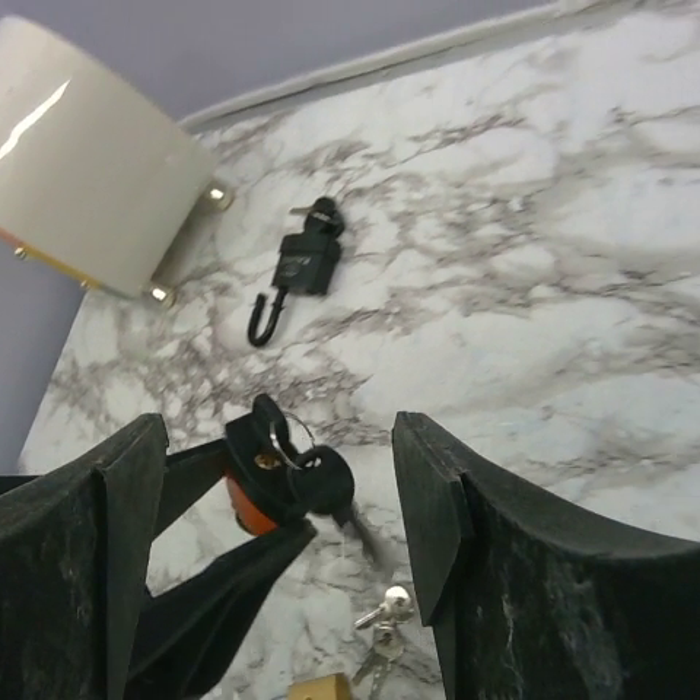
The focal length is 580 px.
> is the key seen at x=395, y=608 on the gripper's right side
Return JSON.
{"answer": true}
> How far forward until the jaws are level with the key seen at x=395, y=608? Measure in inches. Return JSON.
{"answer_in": 0.8}
